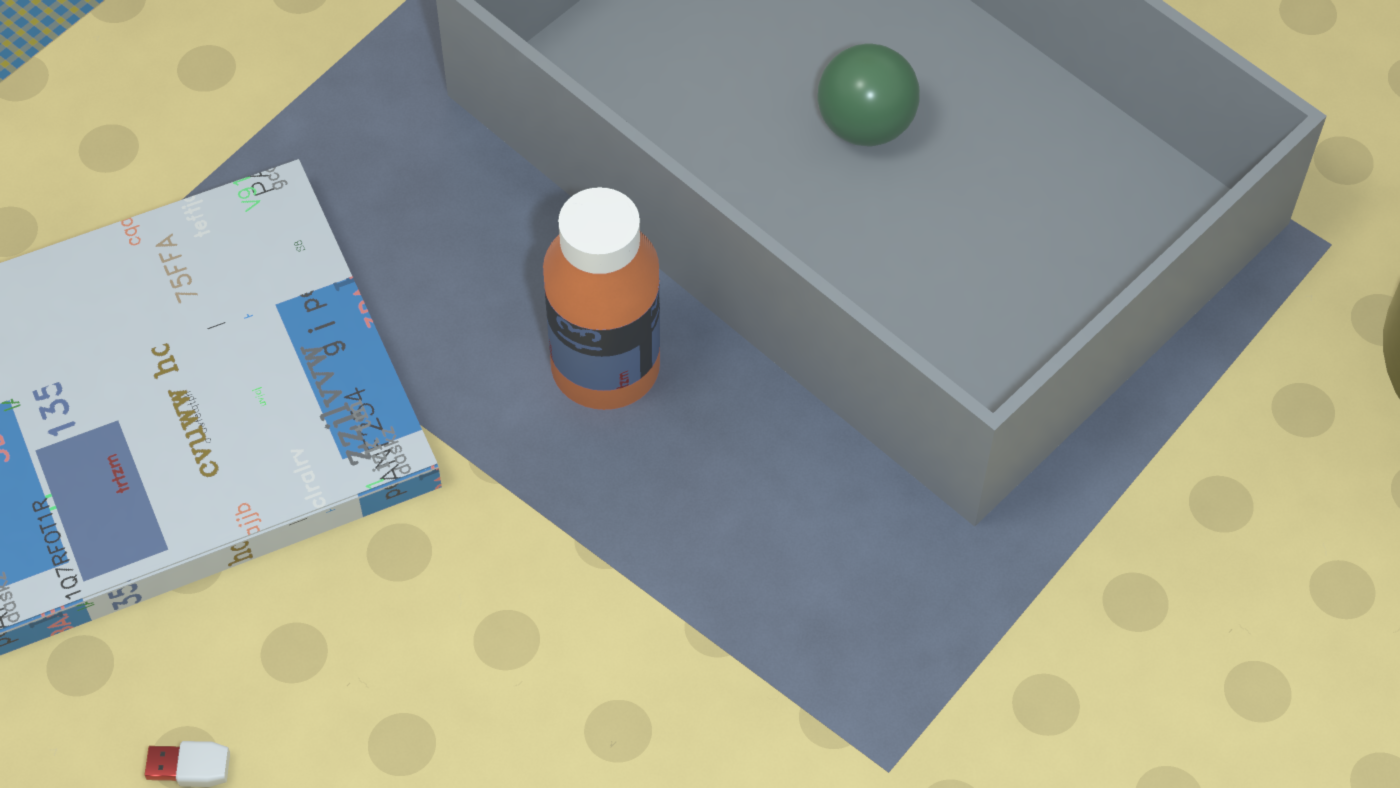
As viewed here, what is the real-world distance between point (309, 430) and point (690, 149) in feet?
0.685

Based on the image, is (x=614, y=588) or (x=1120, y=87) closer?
(x=614, y=588)

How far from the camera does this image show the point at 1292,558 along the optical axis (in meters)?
1.021

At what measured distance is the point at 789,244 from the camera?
1091mm

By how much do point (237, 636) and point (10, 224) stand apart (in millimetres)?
219

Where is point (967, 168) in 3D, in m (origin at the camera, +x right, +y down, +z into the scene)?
(0.113, -0.095, 1.111)

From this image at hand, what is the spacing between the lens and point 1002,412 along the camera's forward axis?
38.05 inches

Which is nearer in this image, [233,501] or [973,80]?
[233,501]

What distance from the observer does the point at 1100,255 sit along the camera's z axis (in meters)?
1.089

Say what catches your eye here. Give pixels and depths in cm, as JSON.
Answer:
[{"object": "plug", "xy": [189, 763], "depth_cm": 96.6}, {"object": "bottle", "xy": [602, 302], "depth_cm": 99.0}]

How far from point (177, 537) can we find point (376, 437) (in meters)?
0.085

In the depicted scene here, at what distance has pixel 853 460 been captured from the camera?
1.042 m

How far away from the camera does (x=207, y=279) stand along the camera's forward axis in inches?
41.82

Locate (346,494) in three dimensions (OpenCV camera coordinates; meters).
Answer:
(-0.136, 0.039, 1.012)

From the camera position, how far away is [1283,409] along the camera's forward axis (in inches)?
41.56

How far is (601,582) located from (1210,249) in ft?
0.890

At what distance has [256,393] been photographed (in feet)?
3.396

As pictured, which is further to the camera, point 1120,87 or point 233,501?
point 1120,87
